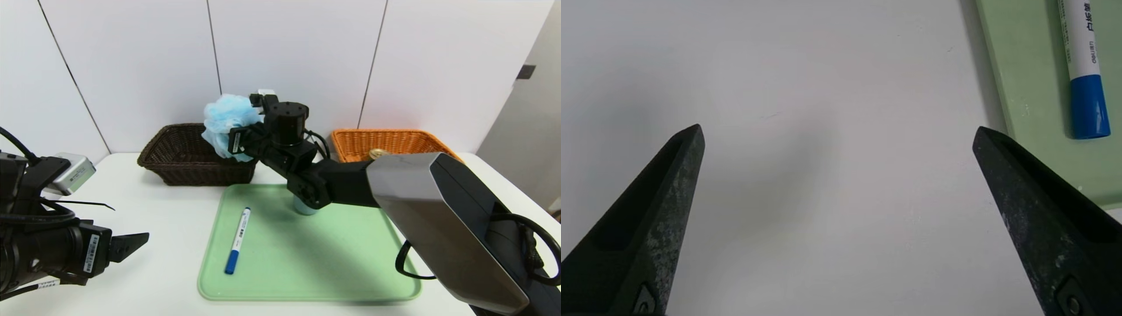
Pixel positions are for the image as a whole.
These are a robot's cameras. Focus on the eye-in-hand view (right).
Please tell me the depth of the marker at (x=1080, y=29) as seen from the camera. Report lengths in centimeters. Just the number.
24

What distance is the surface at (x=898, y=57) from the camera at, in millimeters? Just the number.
250

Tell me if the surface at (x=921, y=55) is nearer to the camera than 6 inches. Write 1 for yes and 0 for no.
0

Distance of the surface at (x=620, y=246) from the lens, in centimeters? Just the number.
7

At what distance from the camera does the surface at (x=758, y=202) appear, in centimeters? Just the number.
24

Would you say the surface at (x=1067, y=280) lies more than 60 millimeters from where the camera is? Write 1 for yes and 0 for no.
1

